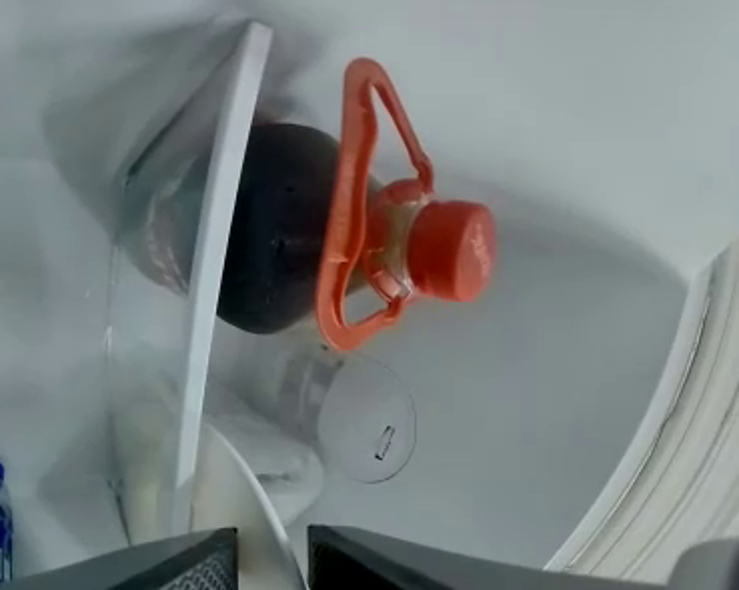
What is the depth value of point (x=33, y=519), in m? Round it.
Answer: The depth is 0.14 meters.
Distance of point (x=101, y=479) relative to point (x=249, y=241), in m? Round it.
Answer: Roughly 0.41 meters in a straight line.
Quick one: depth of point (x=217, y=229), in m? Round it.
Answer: About 0.08 meters from the camera.
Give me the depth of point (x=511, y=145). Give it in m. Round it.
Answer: The depth is 0.13 meters.
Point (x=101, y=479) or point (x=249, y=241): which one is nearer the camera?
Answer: Point (x=249, y=241), it seems.
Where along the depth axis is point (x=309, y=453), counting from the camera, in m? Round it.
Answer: Point (x=309, y=453) sits about 0.28 meters away.
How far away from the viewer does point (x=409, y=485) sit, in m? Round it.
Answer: It's about 0.25 meters away.
